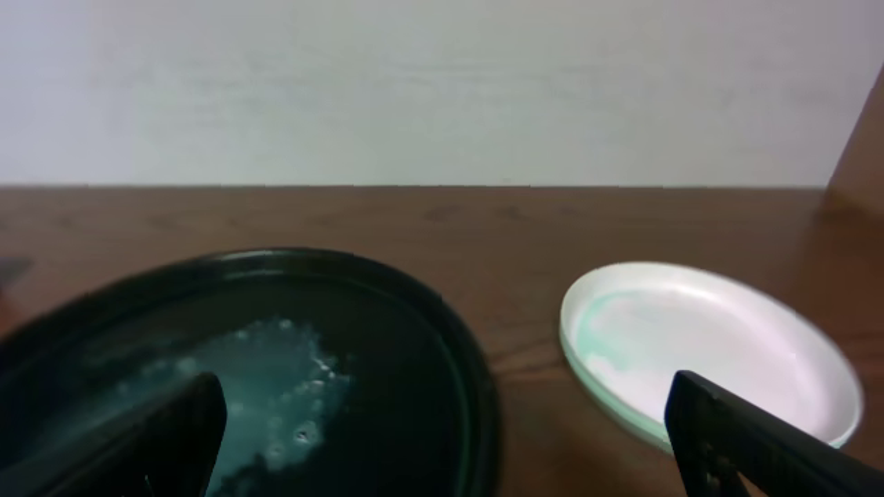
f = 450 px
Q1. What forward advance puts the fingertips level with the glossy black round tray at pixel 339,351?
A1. 20.4 centimeters.

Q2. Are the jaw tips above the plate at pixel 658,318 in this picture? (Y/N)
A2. N.

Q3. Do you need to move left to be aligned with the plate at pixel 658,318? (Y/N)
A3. N.

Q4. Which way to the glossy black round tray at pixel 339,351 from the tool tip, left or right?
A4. Left.

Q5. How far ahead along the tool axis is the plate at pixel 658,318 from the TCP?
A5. 23.5 centimeters.

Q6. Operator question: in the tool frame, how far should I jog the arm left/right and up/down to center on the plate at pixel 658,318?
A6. 17.7 centimeters right, then 13.2 centimeters down.

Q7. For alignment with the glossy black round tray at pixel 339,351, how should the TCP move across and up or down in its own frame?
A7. 7.6 centimeters left, then 14.2 centimeters down.

